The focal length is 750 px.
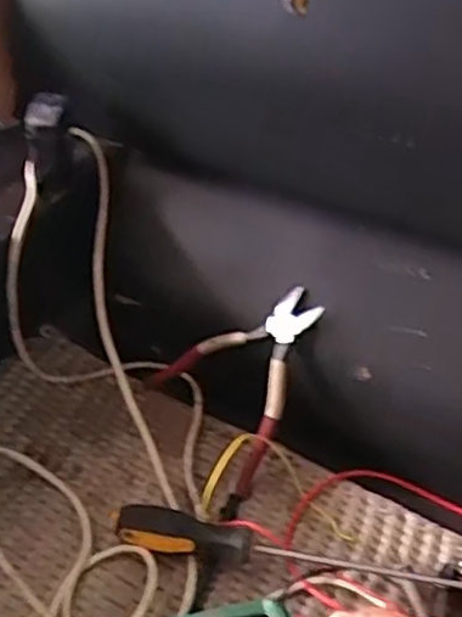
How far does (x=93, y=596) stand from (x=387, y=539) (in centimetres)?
23.9

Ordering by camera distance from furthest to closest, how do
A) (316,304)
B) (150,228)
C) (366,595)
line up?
(150,228) > (316,304) > (366,595)

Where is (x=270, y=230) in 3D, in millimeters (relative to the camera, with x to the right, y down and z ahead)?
(35, -70, 678)

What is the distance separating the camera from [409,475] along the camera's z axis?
0.66 meters

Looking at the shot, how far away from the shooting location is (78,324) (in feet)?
2.39

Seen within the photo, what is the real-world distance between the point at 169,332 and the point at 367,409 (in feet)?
0.65

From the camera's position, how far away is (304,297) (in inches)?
26.24

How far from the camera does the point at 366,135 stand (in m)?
0.59

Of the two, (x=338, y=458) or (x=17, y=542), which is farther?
(x=338, y=458)

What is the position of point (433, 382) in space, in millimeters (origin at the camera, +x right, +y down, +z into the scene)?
(164, 60, 632)

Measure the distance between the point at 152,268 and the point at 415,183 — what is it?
9.79 inches

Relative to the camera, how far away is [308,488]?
0.66m

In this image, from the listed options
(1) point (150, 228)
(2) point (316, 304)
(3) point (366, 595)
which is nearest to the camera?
(3) point (366, 595)

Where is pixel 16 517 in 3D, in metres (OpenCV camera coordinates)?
(-0.176, 0.172, 0.613)

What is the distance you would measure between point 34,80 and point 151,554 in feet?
1.48

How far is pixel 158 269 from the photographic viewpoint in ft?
2.32

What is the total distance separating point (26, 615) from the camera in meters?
0.55

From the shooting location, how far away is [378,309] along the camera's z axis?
0.64 metres

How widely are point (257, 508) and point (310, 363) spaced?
0.13 metres

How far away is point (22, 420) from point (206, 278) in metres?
0.21

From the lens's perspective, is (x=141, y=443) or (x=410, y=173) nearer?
(x=410, y=173)

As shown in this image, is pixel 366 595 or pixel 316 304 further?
pixel 316 304

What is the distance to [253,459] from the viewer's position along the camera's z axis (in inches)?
24.86
